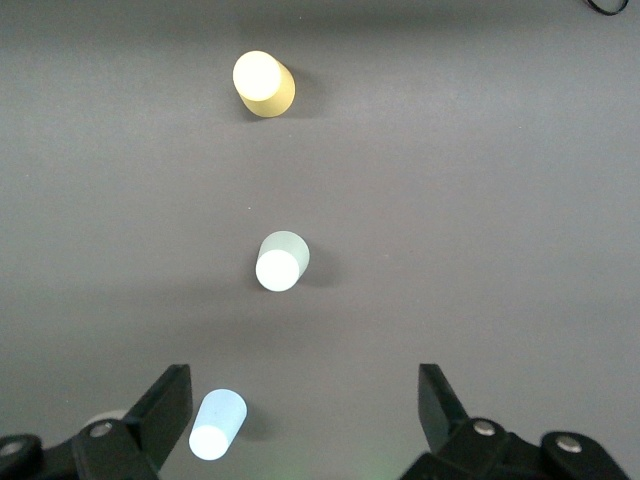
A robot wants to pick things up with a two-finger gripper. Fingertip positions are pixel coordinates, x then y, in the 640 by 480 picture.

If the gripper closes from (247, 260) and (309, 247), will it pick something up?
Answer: Yes

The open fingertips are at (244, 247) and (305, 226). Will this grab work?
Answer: No

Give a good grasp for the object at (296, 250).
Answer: [[255, 249], [308, 273]]

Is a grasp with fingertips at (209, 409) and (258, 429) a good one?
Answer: No

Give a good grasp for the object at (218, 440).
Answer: [[191, 418], [240, 437]]

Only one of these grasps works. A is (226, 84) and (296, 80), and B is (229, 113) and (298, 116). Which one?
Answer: A

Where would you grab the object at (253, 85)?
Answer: [[240, 106], [287, 62]]

